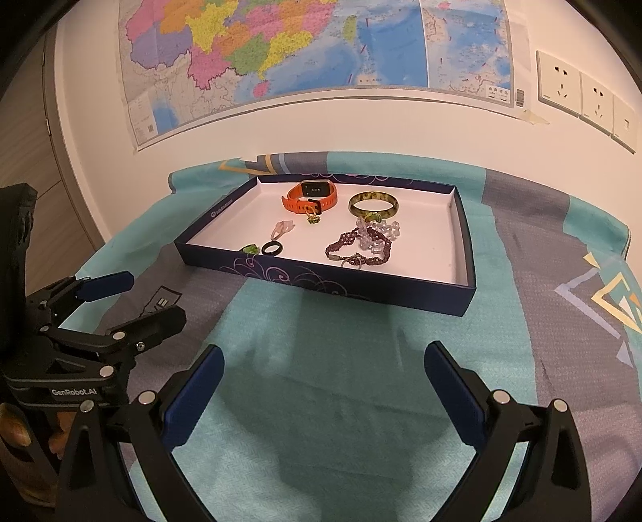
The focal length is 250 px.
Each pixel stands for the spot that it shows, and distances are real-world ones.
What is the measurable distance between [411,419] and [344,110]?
15.84 inches

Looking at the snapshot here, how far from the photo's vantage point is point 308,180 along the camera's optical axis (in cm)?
32.4

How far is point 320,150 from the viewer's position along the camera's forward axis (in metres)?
0.38

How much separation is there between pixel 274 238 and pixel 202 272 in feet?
0.29

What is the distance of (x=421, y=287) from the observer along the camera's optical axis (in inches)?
6.36

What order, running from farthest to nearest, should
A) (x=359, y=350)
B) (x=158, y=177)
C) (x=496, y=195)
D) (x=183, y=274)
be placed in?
(x=158, y=177), (x=496, y=195), (x=183, y=274), (x=359, y=350)

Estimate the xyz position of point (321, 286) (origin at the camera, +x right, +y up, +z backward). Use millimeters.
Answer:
(-1, -7, -199)

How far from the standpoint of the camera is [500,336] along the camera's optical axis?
0.480ft

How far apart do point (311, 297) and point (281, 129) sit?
1.115ft

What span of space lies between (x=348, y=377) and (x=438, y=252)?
0.15 meters

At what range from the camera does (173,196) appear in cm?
48.2

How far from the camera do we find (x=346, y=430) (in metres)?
0.12

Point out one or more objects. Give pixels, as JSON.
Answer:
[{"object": "coloured wall map", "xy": [301, 52]}]

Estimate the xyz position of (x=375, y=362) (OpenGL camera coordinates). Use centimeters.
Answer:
(3.5, -5.6, -15.2)

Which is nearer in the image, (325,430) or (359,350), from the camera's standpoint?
(325,430)

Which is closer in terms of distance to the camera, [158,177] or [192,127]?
[192,127]

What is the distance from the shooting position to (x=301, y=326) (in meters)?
0.18

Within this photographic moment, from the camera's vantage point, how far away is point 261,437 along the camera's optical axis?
12.1cm
